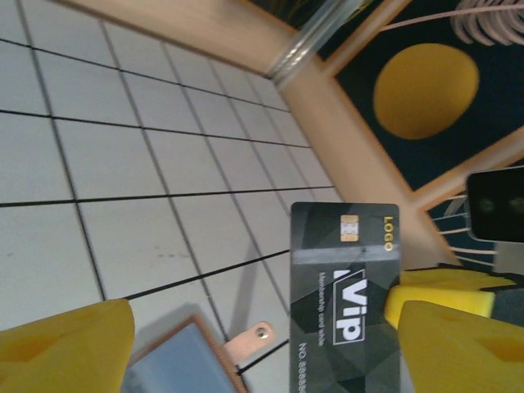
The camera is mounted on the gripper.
Counting only the direction the gripper points, the card is ahead of the jaw tips by 0.034m.
To bring the tool in line with the card, nudge it right.
